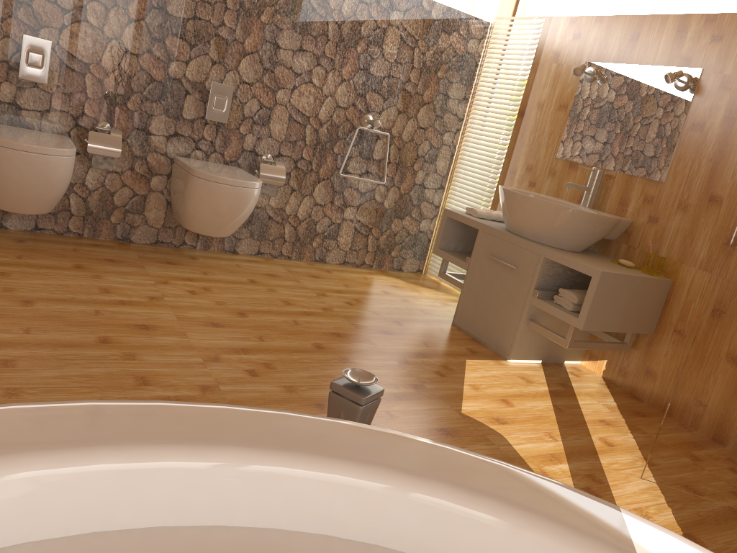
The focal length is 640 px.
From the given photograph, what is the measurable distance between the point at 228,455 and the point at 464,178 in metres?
3.93

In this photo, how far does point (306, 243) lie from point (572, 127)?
1.68 metres

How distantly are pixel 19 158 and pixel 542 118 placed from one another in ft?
8.83

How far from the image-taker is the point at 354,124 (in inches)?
152

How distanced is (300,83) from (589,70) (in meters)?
1.58

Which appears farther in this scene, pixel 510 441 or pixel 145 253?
pixel 145 253

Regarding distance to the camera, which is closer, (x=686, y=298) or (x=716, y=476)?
(x=716, y=476)

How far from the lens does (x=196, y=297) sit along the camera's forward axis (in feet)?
9.40

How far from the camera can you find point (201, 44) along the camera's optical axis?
130 inches

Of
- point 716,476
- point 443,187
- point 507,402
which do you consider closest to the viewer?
point 716,476

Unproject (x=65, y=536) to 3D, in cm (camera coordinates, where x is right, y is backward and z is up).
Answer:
(-19, -40, -16)

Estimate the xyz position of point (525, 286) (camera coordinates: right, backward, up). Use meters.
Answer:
(0.74, -3.01, -0.05)

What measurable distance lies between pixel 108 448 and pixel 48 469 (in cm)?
4

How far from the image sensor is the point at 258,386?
2148mm

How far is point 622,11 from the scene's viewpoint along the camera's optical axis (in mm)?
3446

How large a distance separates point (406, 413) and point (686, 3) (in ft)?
8.14

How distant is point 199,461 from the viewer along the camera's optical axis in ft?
1.42

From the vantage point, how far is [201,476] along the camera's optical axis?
17.1 inches

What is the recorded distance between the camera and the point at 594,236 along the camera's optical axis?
3000mm

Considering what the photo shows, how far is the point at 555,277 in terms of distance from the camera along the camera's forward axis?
3.01 m

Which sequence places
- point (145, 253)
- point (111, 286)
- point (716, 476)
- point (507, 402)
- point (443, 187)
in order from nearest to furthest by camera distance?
1. point (716, 476)
2. point (507, 402)
3. point (111, 286)
4. point (145, 253)
5. point (443, 187)

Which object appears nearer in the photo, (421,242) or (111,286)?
(111,286)

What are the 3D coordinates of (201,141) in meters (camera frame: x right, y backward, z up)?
(-0.90, -3.45, 0.73)
